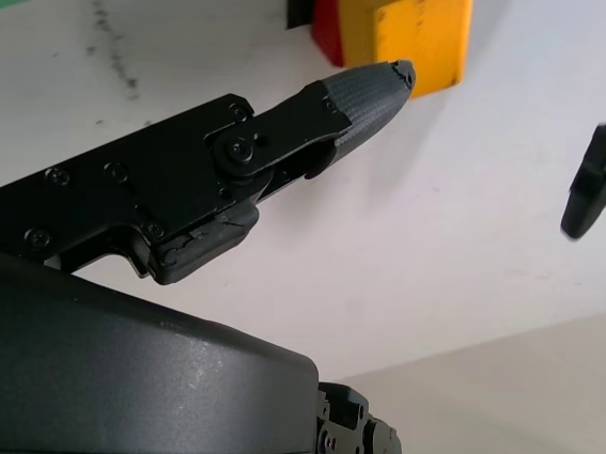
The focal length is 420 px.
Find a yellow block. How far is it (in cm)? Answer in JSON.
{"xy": [425, 32], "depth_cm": 18.2}
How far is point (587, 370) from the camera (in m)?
0.704
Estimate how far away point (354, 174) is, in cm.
36.3
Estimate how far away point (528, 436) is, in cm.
67.5
